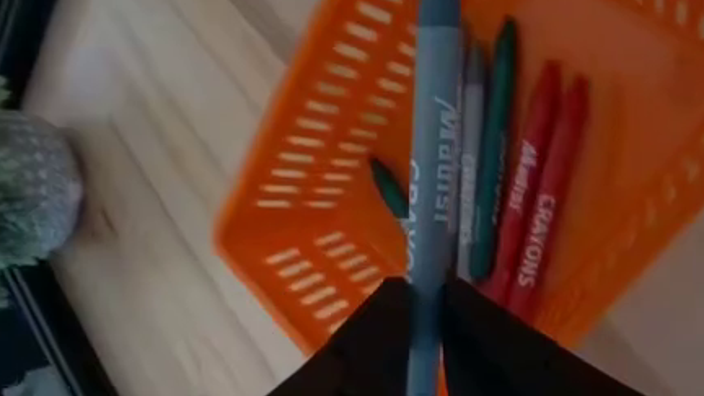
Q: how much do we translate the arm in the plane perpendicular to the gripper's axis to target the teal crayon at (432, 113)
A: 2 millimetres to the left and 40 millimetres up, roughly.
